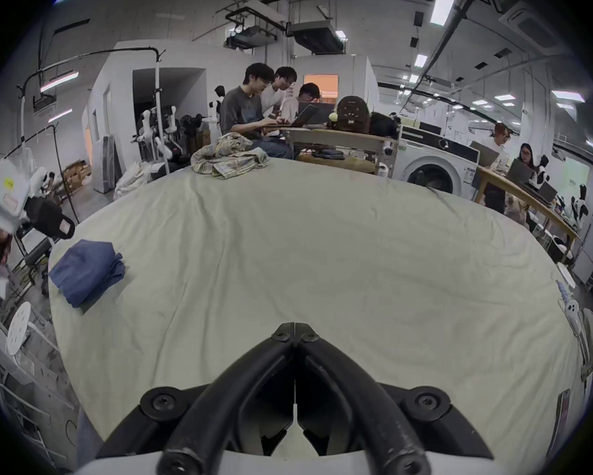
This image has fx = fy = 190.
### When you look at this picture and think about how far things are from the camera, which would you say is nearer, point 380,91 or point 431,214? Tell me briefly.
It looks like point 431,214 is nearer.

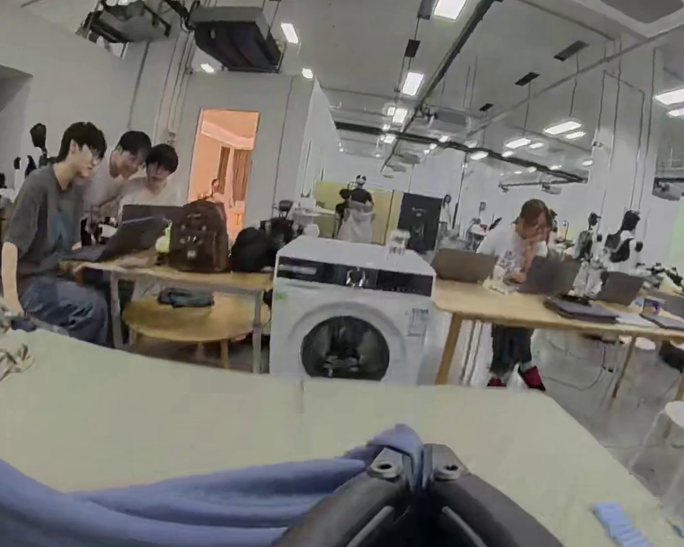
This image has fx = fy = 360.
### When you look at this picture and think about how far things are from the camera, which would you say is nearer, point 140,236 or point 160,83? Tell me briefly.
It looks like point 140,236 is nearer.

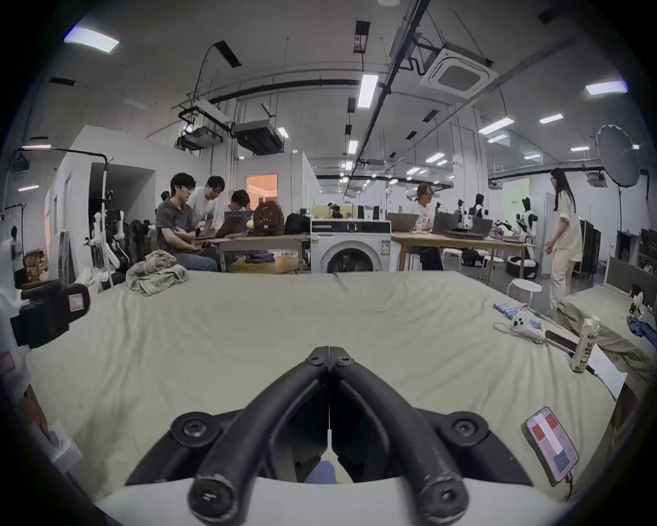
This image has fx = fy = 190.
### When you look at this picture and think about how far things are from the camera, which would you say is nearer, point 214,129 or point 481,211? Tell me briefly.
It looks like point 481,211 is nearer.

